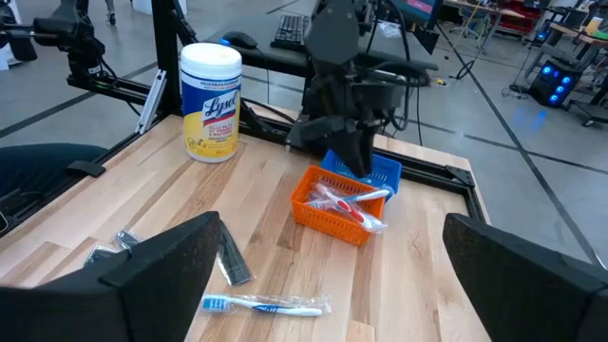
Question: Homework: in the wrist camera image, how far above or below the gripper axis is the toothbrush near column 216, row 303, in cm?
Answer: 24.3 centimeters down

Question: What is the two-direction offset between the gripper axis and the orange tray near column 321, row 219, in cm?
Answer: 1.8 centimeters right; 20.2 centimeters down

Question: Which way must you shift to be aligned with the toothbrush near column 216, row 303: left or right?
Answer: left

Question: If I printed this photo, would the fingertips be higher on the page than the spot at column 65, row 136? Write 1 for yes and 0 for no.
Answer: 0

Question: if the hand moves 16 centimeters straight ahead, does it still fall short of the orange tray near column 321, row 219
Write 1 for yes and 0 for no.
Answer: 1

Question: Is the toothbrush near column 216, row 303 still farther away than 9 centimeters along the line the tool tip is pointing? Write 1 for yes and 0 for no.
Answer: 1

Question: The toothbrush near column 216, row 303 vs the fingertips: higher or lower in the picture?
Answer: lower

